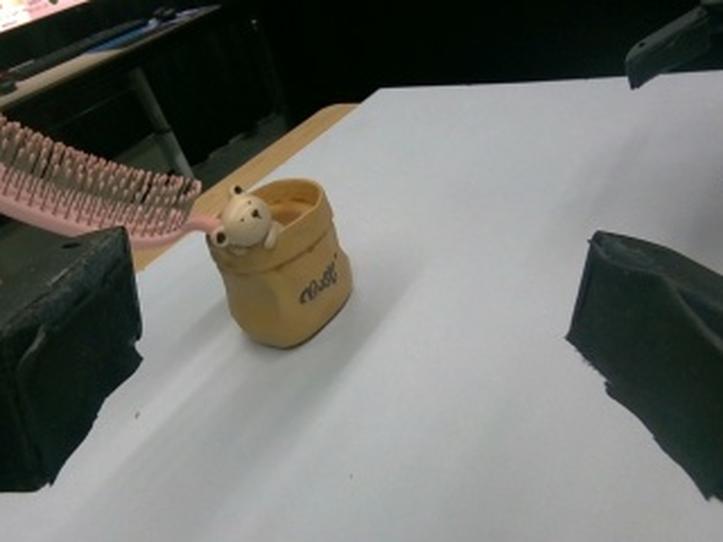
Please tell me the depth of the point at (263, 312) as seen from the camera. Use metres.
0.287 m.
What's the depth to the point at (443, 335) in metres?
0.286 m.
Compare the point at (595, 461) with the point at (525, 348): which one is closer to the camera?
The point at (595, 461).
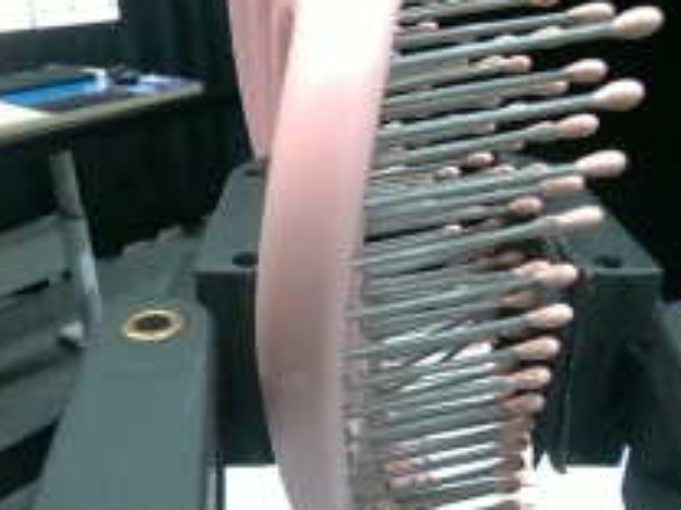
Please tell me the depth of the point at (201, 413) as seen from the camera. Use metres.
0.065 m.
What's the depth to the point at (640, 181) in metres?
1.135 m.
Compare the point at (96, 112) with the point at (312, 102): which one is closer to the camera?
The point at (312, 102).
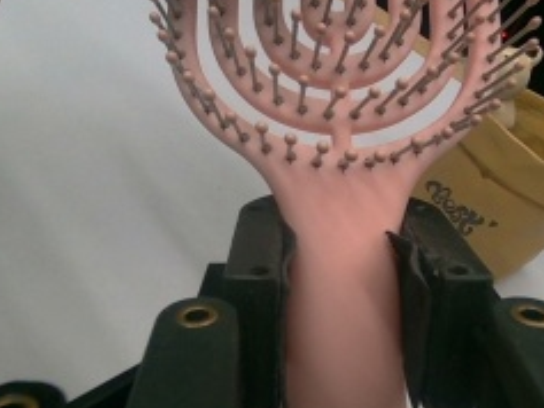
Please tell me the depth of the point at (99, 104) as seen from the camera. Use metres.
0.276 m.
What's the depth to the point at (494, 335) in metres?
0.067 m.
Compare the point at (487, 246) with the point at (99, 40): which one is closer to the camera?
The point at (487, 246).
